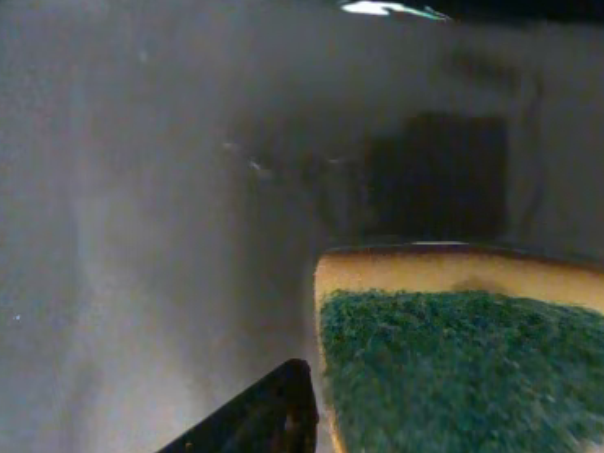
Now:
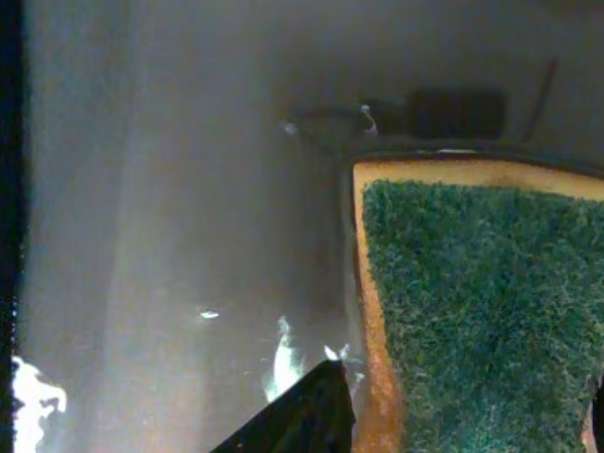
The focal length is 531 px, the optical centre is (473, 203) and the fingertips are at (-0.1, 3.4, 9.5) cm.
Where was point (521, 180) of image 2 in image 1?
[490, 282]
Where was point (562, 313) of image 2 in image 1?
[535, 427]
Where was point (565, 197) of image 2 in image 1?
[536, 303]
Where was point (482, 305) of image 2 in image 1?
[451, 416]
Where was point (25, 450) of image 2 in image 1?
out of view
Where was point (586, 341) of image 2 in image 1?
out of view
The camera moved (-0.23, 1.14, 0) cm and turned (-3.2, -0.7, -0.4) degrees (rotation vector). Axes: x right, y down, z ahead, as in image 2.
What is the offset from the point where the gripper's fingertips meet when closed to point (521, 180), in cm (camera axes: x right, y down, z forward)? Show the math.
Same point in image 1: (490, 282)
Lens distortion: small
Without the rotation = (490, 282) rotated by (3.2, 0.7, 0.4) degrees = (496, 252)
Disparity in y = 252 − 180 = 72 px
Pixels from centre = 252 − 203 = 49 px
Depth = (focal length × move down − pixels from centre × move ahead) ÷ disparity = (531 × 1.14 − 49 × 0) ÷ 72 = (605.34 − 0) ÷ 72 = 605.34 ÷ 72 = 8.4 cm
Right of the camera = (x − centre x) × depth ÷ focal length = (521 − 473) × 8.4 ÷ 531 = 0.8 cm
Down from the camera = (y − centre y) × depth ÷ focal length = (180 − 203) × 8.4 ÷ 531 = -0.4 cm
Offset = (right, down, depth) − fingertips = (0.8, -0.4, 8.4) − (-0.1, 3.4, 9.5) = (0.9, -3.8, -1.1) cm
Would the fingertips close on that exact spot? no
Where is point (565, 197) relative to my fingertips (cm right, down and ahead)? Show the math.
Same point in image 1: (536, 303)
Lens distortion: small
Without the rotation = (536, 303) rotated by (3.2, 0.7, 0.4) degrees = (541, 273)
Disparity in y = 273 − 197 = 76 px
Pixels from centre = 273 − 203 = 70 px
Depth = (focal length × move down − pixels from centre × move ahead) ÷ disparity = (531 × 1.14 − 70 × 0) ÷ 76 = (605.34 − 0) ÷ 76 = 605.34 ÷ 76 = 8.0 cm
Right of the camera = (x − centre x) × depth ÷ focal length = (565 − 473) × 8.0 ÷ 531 = 1.4 cm
Down from the camera = (y − centre y) × depth ÷ focal length = (197 − 203) × 8.0 ÷ 531 = -0.1 cm
Offset = (right, down, depth) − fingertips = (1.4, -0.1, 8.0) − (-0.1, 3.4, 9.5) = (1.5, -3.5, -1.5) cm
Would the fingertips close on that exact spot? no
